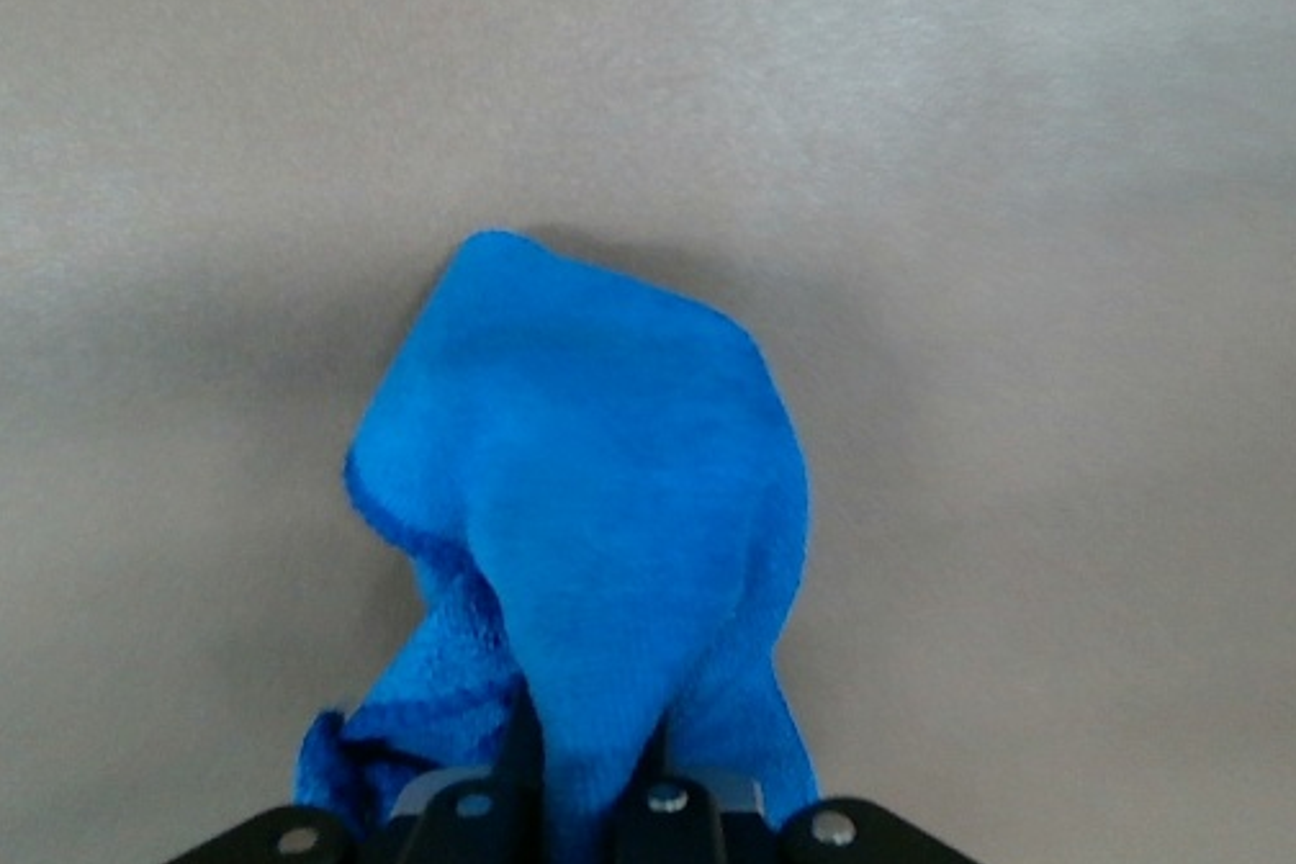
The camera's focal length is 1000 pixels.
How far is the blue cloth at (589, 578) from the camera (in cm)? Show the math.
Physical size: about 8.5 cm
Edges: (545, 857), (637, 280)
Size in the image = sqrt((637 - 545)^2 + (857 - 280)^2) = 584 px
Depth = focal length * physical size / size in the image = 1000 * 8.5 / 584 = 14.6 cm
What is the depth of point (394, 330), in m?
0.169
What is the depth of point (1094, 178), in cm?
16.9
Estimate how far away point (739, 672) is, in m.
0.146
